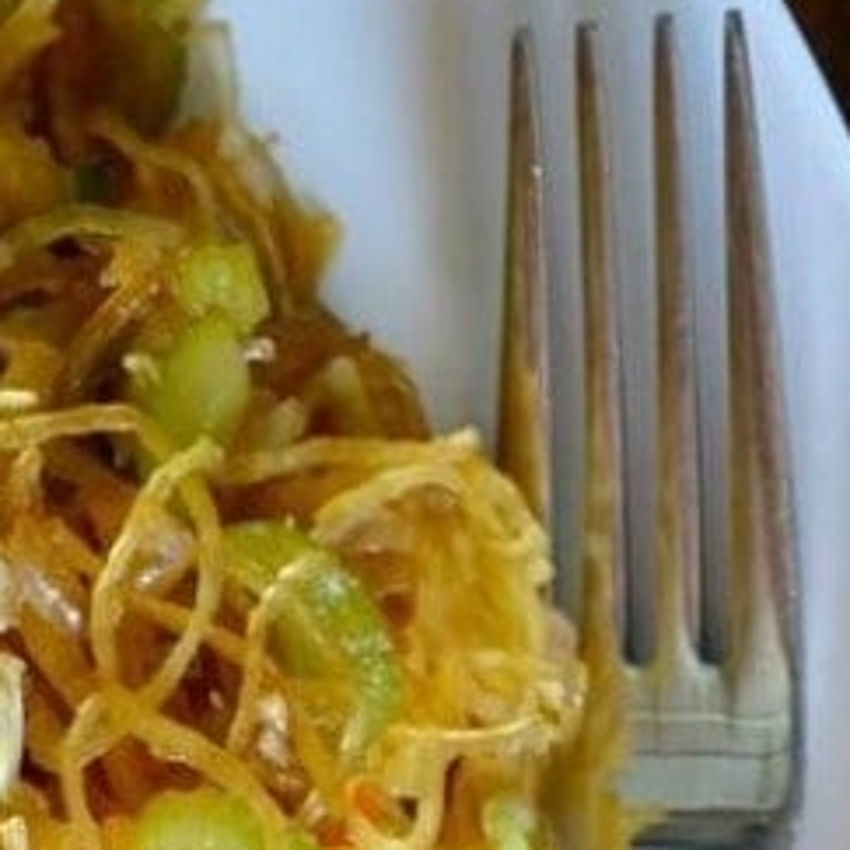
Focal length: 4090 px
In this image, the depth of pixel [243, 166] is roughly 296 mm.
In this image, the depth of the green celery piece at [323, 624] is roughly 279 mm.
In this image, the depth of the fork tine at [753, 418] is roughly 290 mm.
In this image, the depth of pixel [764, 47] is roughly 291 mm.
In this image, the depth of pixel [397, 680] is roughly 282 mm.
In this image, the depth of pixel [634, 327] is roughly 298 mm.
